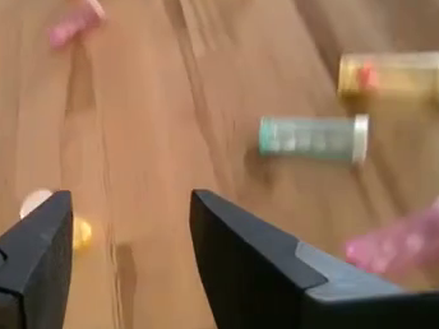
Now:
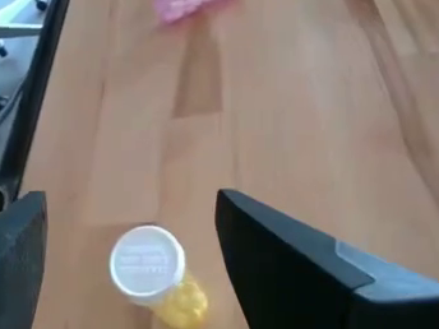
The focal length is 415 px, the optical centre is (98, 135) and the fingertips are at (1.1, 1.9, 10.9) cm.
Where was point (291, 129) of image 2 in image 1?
[136, 116]
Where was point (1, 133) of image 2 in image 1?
out of view
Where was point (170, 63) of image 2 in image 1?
[61, 77]
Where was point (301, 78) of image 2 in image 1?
[142, 79]
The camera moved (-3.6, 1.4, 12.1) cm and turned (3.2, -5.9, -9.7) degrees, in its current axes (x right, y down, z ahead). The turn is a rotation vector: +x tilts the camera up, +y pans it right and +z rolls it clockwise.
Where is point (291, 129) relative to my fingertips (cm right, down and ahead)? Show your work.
In image 1: (136, 116)
Lens distortion: small
Corrected for the turn = (136, 116) rotated by (-3.2, 5.9, 9.7) degrees = (180, 149)
Parallax in x = 180 - 291 = -111 px
Pixels from centre = 180 - 98 = 82 px
Depth = (focal length * move right - pixels from centre * move ahead) / parallax = (415 * (-3.6) - 82 * 12.1) / (-111) = (-1494 - 992.2) / (-111) = -2486.2 / (-111) = 22.4 cm
Right of the camera = (x - centre x) * depth / focal length = (291 - 98) * 22.4 / 415 = 10.4 cm
Down from the camera = (y - centre y) * depth / focal length = (129 - 135) * 22.4 / 415 = -0.3 cm
Offset = (right, down, depth) - fingertips = (10.4, -0.3, 22.4) - (1.1, 1.9, 10.9) = (9.3, -2.2, 11.5) cm
Would closing now pinch that exact spot? no
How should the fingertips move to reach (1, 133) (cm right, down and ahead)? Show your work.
In image 1: out of view, so can't triangulate
Depth by eye: about 31.1 cm
Right of the camera = (x - centre x) * depth / focal length = (1 - 98) * 31.1 / 415 = -7.3 cm
Down from the camera = (y - centre y) * depth / focal length = (133 - 135) * 31.1 / 415 = -0.1 cm
Offset = (right, down, depth) - fingertips = (-7.3, -0.1, 31.1) - (1.1, 1.9, 10.9) = (-8.4, -2.0, 20.2) cm
Would closing now pinch that exact spot? no
